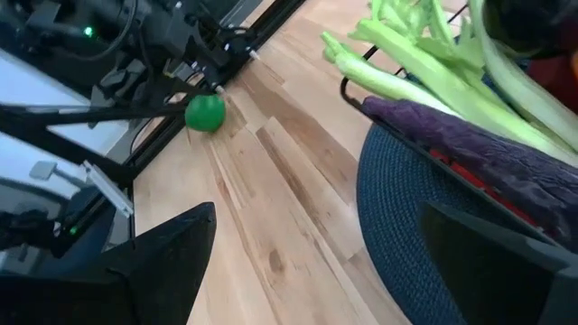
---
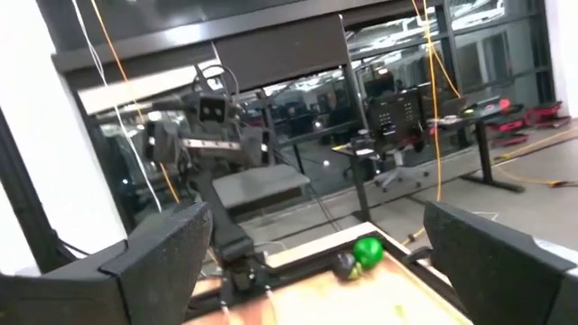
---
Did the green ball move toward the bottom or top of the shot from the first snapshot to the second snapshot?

Bottom

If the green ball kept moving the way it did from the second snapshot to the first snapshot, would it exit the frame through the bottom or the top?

The top

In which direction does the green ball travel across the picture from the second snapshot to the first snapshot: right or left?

Left

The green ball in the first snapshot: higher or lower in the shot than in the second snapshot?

Higher

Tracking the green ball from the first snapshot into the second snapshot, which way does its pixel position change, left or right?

Right

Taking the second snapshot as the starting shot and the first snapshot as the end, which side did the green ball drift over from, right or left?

Right

